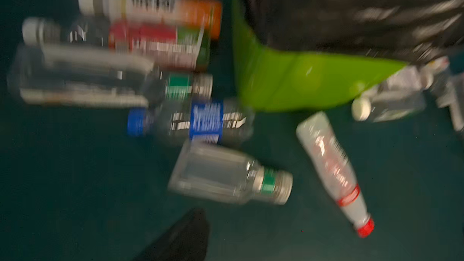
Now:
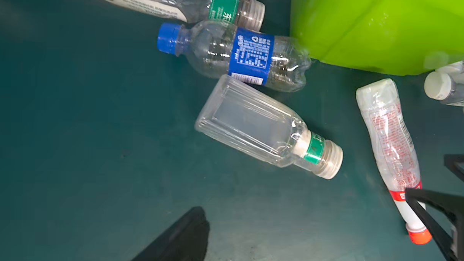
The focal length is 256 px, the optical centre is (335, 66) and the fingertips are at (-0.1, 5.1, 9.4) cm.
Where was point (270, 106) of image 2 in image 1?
[227, 157]
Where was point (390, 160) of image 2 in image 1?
[330, 175]
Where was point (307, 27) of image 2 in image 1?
[248, 87]
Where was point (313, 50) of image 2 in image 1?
[256, 104]
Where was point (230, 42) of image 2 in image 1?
[188, 114]
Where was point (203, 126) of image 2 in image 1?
[174, 187]
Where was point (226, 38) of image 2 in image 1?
[184, 111]
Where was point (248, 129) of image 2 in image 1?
[212, 179]
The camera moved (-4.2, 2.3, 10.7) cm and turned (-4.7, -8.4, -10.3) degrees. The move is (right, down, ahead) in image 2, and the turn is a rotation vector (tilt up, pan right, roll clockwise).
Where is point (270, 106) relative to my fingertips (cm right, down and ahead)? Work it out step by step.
Match in image 1: (227, 157)
Lens distortion: small, but non-square pixels can throw off triangulation
Depth by eye ≈ 26.7 cm
Right of the camera ≈ -6.7 cm
Down from the camera ≈ 3.9 cm
Offset = (right, down, depth) - fingertips = (-6.7, 3.9, 26.7) - (-0.1, 5.1, 9.4) = (-6.6, -1.2, 17.3) cm
If I closed now, would that point be between the fingertips? no
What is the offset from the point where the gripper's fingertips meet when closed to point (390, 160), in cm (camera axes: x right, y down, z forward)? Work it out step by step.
Match in image 1: (330, 175)
Lens distortion: small
Without the rotation = (330, 175) rotated by (4.7, 8.4, 10.3) degrees = (350, 152)
Shift in x = 350 - 390 = -40 px
Pixels from centre = 350 - 335 = 15 px
Depth = (focal length * move right - pixels from centre * move ahead) / shift = (256 * (-4.2) - 15 * 10.7) / (-40) = (-1075.2 - 160.5) / (-40) = -1235.7 / (-40) = 30.9 cm
Right of the camera ≈ 6.7 cm
Down from the camera ≈ 10.6 cm
Offset = (right, down, depth) - fingertips = (6.7, 10.6, 30.9) - (-0.1, 5.1, 9.4) = (6.8, 5.5, 21.5) cm
If I closed now, would that point be between the fingertips? no
